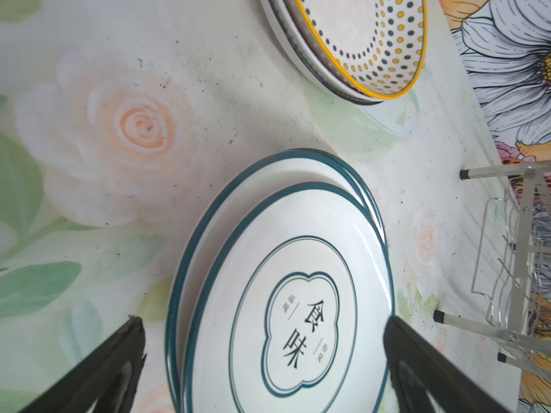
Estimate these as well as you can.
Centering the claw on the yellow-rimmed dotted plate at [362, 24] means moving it 9.6cm to the right and 11.8cm up.
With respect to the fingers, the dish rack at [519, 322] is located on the right.
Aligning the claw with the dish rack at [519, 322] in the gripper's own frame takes 31.1cm to the right and 17.8cm down.
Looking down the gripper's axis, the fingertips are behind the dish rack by 13.5cm.
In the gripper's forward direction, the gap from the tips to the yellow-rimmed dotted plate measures 21.4cm.
